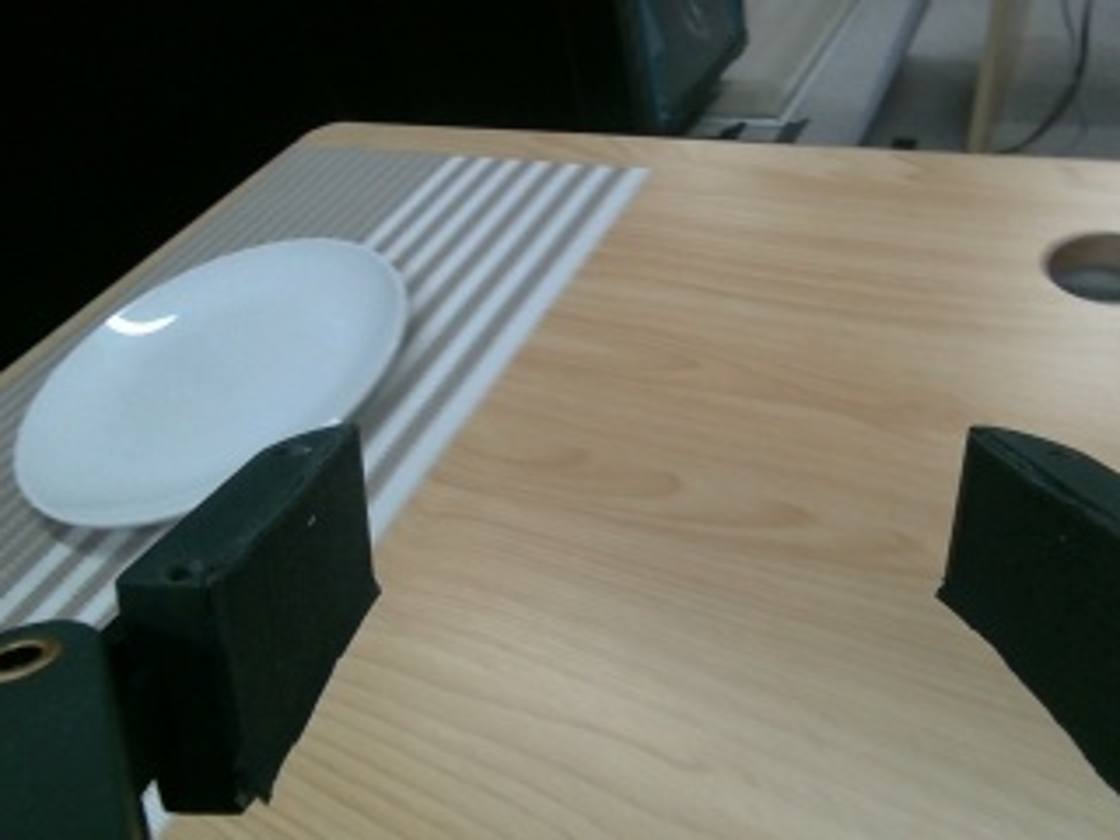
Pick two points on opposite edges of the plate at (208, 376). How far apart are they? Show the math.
Actual size: about 20.1 cm
Opposite edges: (18, 490), (394, 267)
Size in the image = sqrt((394 - 18)^2 + (490 - 267)^2) = 437 px
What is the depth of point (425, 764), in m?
0.24
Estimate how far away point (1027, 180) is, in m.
0.37
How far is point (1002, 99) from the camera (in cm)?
155.3
